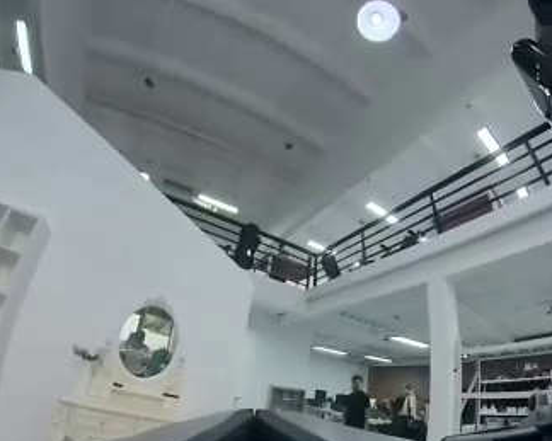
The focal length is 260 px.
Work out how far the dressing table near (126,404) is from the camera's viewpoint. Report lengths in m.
Approximately 1.342 metres.
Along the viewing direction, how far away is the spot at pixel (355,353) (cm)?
Around 625.5 centimetres.
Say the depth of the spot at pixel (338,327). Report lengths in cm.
560.4 centimetres from the camera.
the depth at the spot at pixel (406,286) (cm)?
307.5 centimetres or so.
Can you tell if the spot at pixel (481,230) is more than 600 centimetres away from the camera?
no
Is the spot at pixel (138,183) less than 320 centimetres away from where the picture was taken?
yes
